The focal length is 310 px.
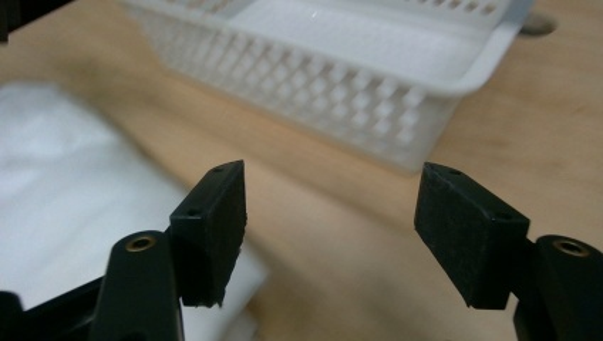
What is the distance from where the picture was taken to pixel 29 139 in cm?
25.5

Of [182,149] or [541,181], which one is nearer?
[541,181]

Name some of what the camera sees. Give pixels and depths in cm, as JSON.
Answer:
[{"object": "cloth", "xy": [64, 176], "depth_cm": 22.8}, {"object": "basket", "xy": [340, 91], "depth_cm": 18.3}]

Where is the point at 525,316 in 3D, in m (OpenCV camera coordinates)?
(0.046, 0.030, 0.063)

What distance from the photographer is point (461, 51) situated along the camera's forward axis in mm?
282

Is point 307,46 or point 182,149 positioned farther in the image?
point 182,149

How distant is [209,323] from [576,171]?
243 mm

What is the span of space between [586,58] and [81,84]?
47.0 centimetres

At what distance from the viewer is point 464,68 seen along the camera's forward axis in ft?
0.879

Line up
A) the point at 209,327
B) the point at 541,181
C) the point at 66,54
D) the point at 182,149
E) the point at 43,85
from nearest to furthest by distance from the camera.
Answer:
the point at 209,327 → the point at 541,181 → the point at 182,149 → the point at 43,85 → the point at 66,54

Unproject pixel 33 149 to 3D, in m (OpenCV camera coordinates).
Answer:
(-0.216, -0.016, 0.248)

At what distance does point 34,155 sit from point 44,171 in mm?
24

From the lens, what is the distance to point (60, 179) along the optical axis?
227 millimetres

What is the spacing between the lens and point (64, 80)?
0.322 m

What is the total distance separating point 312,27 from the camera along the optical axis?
33.2 cm

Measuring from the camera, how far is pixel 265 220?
20.2cm

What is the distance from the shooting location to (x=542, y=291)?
5.8 cm

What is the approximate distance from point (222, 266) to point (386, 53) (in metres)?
0.274
